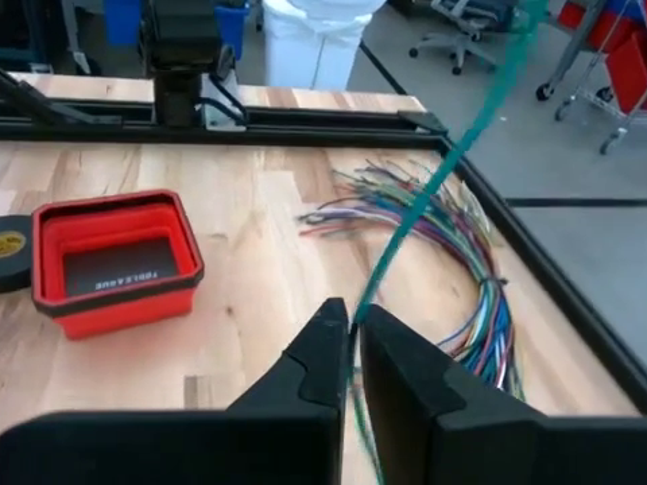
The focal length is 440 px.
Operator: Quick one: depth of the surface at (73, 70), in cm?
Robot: 214.4 cm.
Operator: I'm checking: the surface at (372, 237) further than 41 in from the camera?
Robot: Nope.
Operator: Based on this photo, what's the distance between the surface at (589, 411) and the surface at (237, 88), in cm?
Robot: 59.7 cm.
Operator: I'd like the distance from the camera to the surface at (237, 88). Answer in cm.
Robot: 66.6 cm.
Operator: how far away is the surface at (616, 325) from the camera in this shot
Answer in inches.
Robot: 60.8 in.
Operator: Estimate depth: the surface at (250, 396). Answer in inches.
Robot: 2.4 in.
